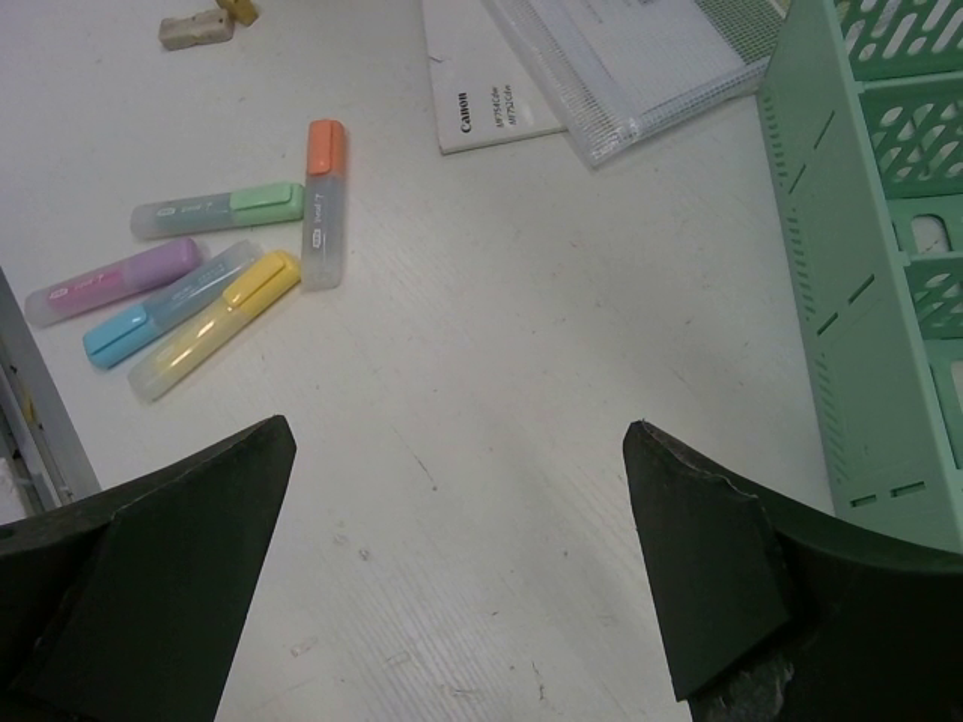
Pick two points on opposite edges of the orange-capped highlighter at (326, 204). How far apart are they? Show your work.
True span ≈ 2.4 cm
Opposite edges: (304, 204), (345, 205)
Apparent span = √((345 - 304)² + (205 - 204)²) = 41 px
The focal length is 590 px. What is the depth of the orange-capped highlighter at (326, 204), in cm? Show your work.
Depth = focal length · true span / apparent span = 590 · 2.4 / 41 = 34.5 cm
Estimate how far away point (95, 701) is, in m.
0.078
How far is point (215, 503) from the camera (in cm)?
10.9
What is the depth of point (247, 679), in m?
0.286
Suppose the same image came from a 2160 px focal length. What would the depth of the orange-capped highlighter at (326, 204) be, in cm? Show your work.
Depth = focal length · true span / apparent span = 2160 · 2.4 / 41 = 126.4 cm
